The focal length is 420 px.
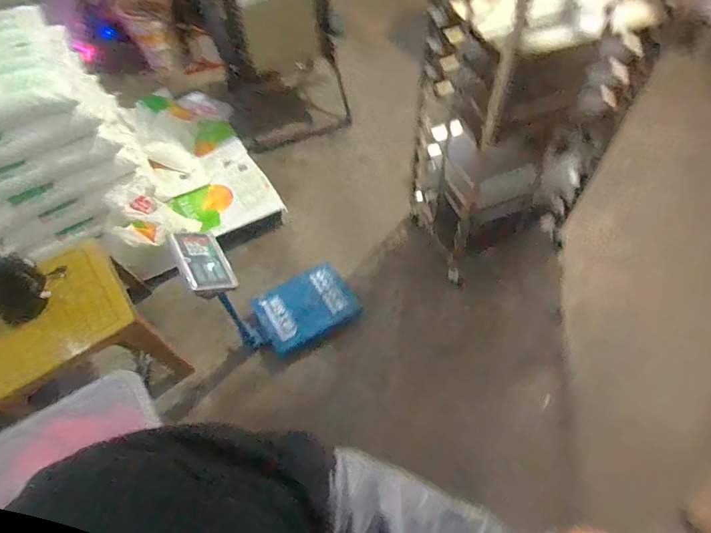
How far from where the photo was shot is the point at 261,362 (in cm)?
176.9

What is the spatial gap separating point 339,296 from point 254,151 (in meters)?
1.247

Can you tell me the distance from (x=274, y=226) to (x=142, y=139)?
2.761ft

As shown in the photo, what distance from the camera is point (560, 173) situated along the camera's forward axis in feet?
5.771

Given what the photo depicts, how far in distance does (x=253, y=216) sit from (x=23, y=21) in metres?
1.274

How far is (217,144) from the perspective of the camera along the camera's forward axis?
254.4 cm

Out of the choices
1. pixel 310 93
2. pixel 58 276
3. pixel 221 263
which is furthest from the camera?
pixel 310 93

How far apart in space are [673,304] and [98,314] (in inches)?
90.29

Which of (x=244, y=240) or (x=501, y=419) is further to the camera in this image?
(x=244, y=240)

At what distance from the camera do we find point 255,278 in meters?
2.206

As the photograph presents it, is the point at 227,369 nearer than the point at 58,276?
No

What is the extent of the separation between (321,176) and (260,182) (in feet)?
1.067

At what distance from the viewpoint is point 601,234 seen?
2.008 m

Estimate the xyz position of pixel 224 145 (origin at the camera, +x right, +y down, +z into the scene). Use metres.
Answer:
(-0.782, -0.726, 2.542)

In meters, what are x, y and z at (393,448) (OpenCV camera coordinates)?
(0.165, 0.796, 1.845)

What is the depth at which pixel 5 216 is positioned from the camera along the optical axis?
1.757 meters

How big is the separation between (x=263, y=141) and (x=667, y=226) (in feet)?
7.214

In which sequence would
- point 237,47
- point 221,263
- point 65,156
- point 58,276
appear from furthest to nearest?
point 237,47 → point 65,156 → point 58,276 → point 221,263

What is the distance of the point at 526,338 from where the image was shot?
6.045ft

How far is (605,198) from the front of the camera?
1992 millimetres

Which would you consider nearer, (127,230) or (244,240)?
(127,230)

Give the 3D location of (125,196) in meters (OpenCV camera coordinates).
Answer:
(-1.082, -0.329, 2.008)

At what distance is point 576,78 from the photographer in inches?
50.70
